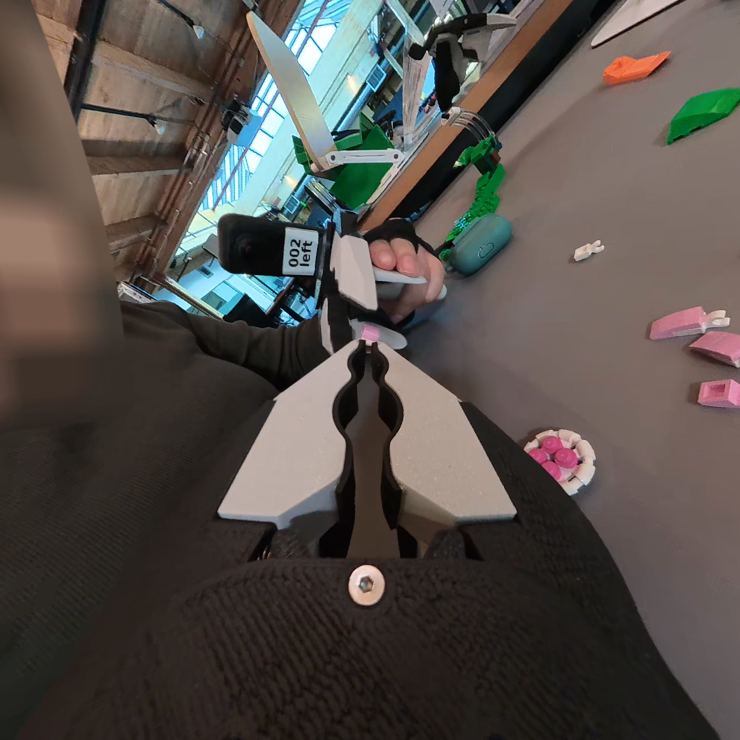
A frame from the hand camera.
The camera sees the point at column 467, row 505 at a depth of 6.6 centimeters.
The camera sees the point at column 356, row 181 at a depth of 89.6 centimeters.
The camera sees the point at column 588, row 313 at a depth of 16.4 centimeters.
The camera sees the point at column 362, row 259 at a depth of 17.2 centimeters.
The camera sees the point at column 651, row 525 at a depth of 9.8 centimeters.
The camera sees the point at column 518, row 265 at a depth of 24.3 centimeters.
